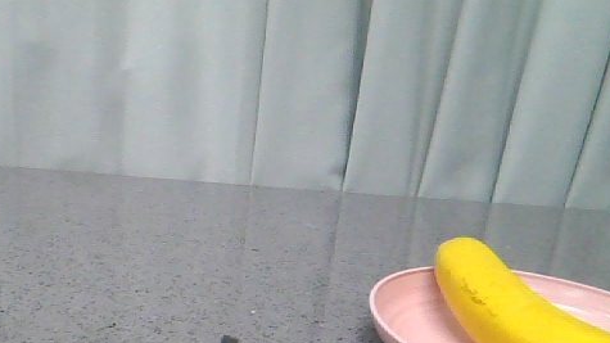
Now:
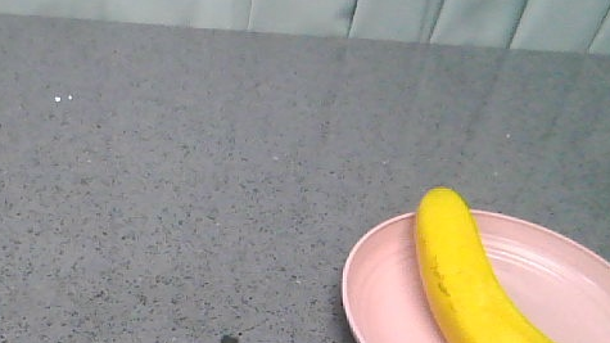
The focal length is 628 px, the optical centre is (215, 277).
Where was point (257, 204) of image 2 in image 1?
[271, 276]
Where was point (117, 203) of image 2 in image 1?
[130, 270]
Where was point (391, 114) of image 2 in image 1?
[392, 231]
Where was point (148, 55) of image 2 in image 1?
[160, 193]
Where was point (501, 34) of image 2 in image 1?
[482, 192]
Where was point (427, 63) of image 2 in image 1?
[418, 207]
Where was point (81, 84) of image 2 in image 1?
[97, 204]
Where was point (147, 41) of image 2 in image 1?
[159, 186]
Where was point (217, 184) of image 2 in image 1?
[230, 262]
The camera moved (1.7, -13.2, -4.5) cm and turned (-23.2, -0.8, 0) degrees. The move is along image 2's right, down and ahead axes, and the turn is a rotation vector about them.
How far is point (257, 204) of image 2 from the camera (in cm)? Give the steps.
Match in image 1: (271, 276)
Lens distortion: small
With the camera's turn undone = (271, 276) rotated by (23.2, 0.8, 0) degrees = (285, 6)
Disparity in y = 6 − 204 = -198 px
Pixels from centre = 6 − 277 = -271 px
Depth = (focal length × move down − pixels from centre × move ahead) ÷ disparity = (628 × (-13.2) − (-271) × (-4.5)) ÷ (-198) = (-8289.6 − 1219.5) ÷ (-198) = -9509.1 ÷ (-198) = 48.0 cm
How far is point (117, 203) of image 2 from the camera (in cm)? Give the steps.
Match in image 1: (130, 270)
Lens distortion: small
With the camera's turn undone = (130, 270) rotated by (23.2, 0.8, 0) degrees = (132, 0)
Disparity in y = 0 − 203 = -203 px
Pixels from centre = 0 − 277 = -277 px
Depth = (focal length × move down − pixels from centre × move ahead) ÷ disparity = (628 × (-13.2) − (-277) × (-4.5)) ÷ (-203) = (-8289.6 − 1246.5) ÷ (-203) = -9536.1 ÷ (-203) = 47.0 cm
